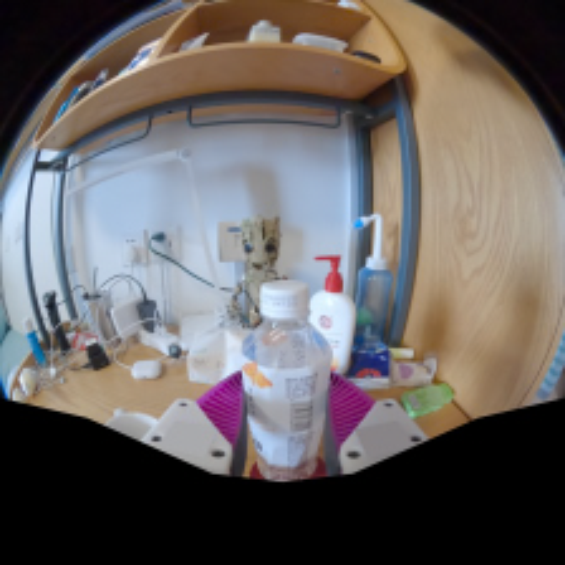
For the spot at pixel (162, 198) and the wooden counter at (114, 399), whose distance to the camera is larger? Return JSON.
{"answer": "spot at pixel (162, 198)"}
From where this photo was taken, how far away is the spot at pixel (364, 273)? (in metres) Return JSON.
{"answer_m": 0.372}
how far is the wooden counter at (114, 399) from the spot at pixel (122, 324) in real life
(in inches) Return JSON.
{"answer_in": 6.9}
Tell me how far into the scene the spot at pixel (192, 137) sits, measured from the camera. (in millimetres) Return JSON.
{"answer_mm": 395}
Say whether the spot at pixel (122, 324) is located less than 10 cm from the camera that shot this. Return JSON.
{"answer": false}
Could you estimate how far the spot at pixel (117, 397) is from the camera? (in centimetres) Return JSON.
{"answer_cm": 24.3}
